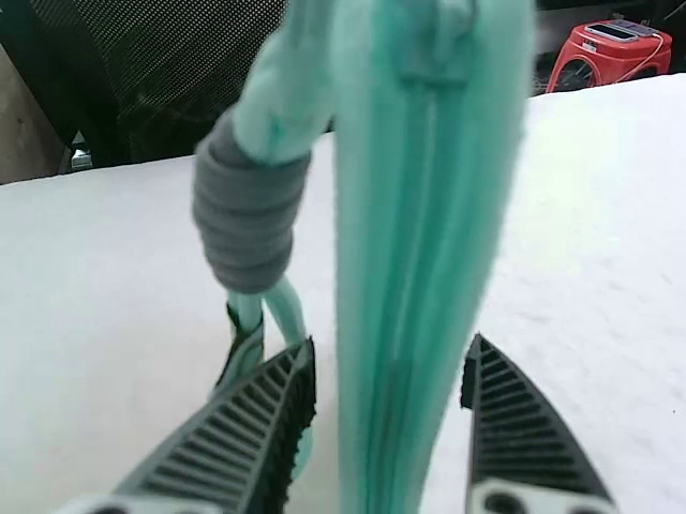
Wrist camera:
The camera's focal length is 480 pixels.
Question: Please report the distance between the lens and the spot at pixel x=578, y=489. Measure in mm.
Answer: 78 mm from the camera.

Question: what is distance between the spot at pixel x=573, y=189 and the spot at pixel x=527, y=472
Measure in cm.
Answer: About 32.0 cm apart.

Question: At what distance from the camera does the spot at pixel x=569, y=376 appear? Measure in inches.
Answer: It's about 9.7 in away.

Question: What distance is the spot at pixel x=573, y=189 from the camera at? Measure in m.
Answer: About 0.357 m from the camera.

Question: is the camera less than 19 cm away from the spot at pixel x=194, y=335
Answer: No.

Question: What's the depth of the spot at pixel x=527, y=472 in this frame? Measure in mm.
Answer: Somewhere near 82 mm.

